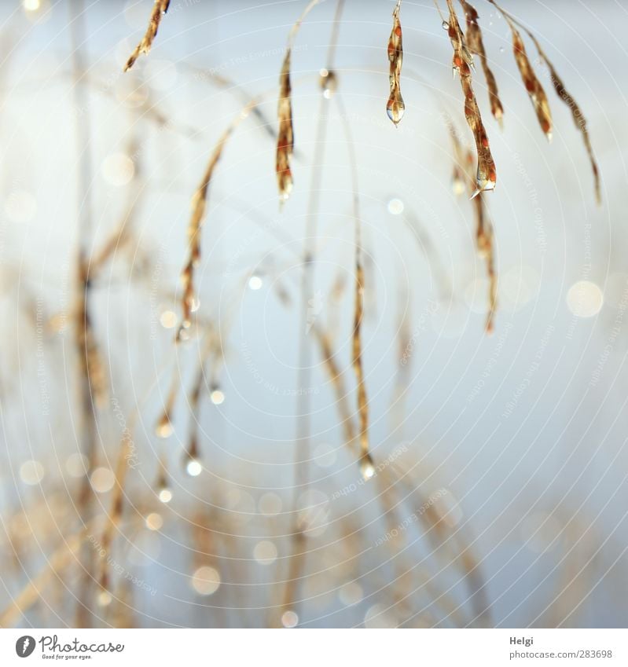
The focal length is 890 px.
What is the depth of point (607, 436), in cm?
11.9
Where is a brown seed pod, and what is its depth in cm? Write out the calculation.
Position in the image: (480, 221)
Edge pixels: (450, 122), (491, 331)
Span in pixels = √((491 - 450)² + (331 - 122)²) = 213 px
True span ≈ 2.8 cm
Depth = focal length · true span / span in pixels = 890 · 2.8 / 213 = 11.7 cm
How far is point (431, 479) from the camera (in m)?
0.119
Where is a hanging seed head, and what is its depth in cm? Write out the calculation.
Position in the image: (284, 132)
Edge pixels: (283, 201), (288, 50)
Span in pixels = √((288 - 283)² + (201 - 50)²) = 151 px
True span ≈ 1.7 cm
Depth = focal length · true span / span in pixels = 890 · 1.7 / 151 = 10.0 cm
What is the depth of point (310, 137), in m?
0.118
